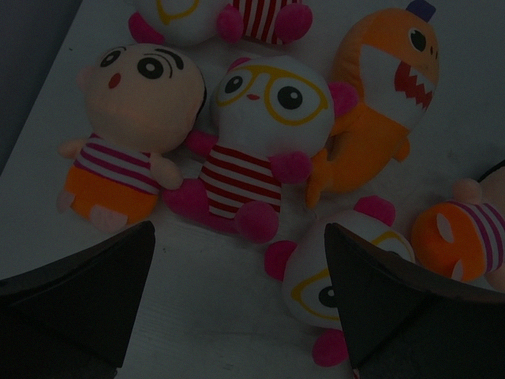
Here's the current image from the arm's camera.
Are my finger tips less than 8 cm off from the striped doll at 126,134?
nope

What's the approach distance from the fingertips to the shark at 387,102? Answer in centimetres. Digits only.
17.8

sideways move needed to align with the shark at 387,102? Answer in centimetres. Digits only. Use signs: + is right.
13.4

